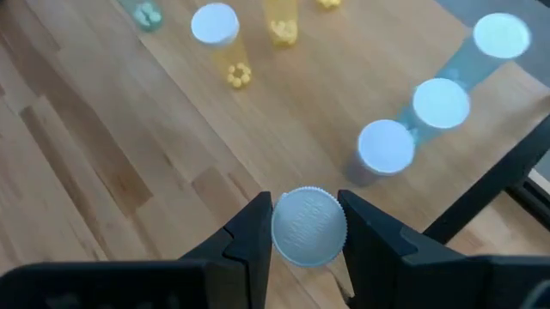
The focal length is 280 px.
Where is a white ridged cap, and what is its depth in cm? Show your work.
Position in the image: (307, 225)
Edges: (308, 186), (308, 267)
Size in the image = 267 - 186 = 81 px
Real size ≈ 2.6 cm
Distance = focal length × real size / size in the image = 280 × 2.6 / 81 = 9.0 cm
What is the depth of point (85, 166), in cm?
36.8
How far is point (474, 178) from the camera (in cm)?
18.3
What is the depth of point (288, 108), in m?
0.206
